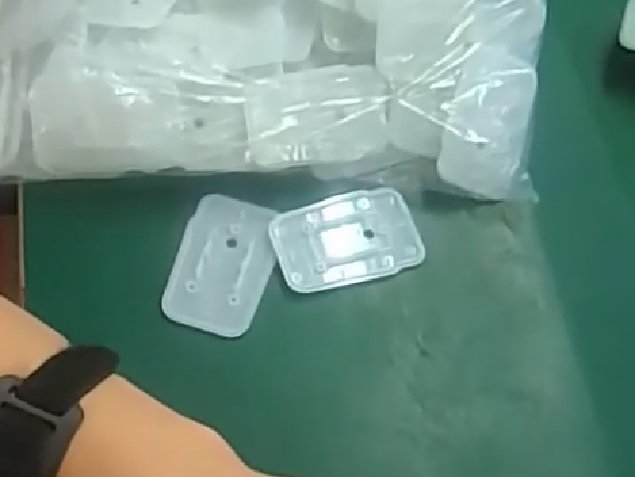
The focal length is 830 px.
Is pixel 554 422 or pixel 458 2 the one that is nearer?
pixel 554 422

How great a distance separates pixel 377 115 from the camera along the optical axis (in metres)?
0.40

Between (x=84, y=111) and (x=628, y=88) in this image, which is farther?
(x=628, y=88)

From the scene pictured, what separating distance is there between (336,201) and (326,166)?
0.69 inches

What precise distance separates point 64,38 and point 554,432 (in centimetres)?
28.4

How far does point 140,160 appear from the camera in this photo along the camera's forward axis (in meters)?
0.39

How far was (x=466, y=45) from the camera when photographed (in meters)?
0.41

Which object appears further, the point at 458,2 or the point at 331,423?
the point at 458,2

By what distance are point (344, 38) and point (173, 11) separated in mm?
87

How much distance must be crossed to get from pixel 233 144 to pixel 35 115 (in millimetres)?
93

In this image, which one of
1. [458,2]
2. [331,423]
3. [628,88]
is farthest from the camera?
[628,88]

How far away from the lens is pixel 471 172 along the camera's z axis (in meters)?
0.41

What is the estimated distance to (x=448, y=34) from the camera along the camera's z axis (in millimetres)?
406

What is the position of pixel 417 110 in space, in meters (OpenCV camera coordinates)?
(0.046, -0.060, 0.398)

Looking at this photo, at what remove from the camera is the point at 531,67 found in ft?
1.38

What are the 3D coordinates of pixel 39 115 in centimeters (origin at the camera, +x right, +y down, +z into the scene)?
(-12.8, -5.7, 37.1)

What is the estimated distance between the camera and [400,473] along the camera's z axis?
360 millimetres

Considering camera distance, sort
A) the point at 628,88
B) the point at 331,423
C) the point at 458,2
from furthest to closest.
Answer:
the point at 628,88 → the point at 458,2 → the point at 331,423

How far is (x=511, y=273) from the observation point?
40.0cm

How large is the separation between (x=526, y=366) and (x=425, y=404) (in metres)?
0.05

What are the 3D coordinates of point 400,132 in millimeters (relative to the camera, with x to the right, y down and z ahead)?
(39, -51, 405)

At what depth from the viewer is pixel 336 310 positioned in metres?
0.39

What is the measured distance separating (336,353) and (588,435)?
112 mm
